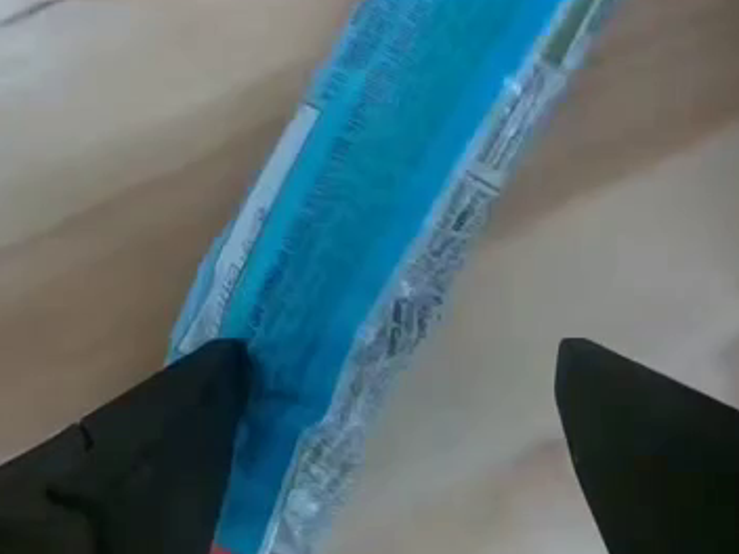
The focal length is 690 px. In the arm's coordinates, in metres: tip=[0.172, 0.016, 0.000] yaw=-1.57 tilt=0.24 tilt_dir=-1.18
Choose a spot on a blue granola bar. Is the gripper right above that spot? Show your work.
Blue granola bar: at (406, 183)
Spot straight below the gripper: (365, 319)
Gap right in the picture: about -0.001 m
Gap up in the picture: about 0.029 m
Picture right, in the arm's axes = (cos(yaw), sin(yaw)) = (cos(-1.57), sin(-1.57)) = (0.001, -1.000)
Picture up, in the arm's axes = (-sin(yaw), cos(yaw)) = (1.000, 0.001)
Move = gap right * picture right + gap up * picture up = -0.001 * (0.001, -1.000) + 0.029 * (1.000, 0.001) = (0.029, 0.001) m
Goal = tip + move = (0.172, 0.016) + (0.029, 0.001) = (0.201, 0.017) m
Length of the move = sqrt(0.029^2 + 0.001^2) = 0.029 m
Lined up (within 0.02 m)? 0.029 >= 0.02, so no
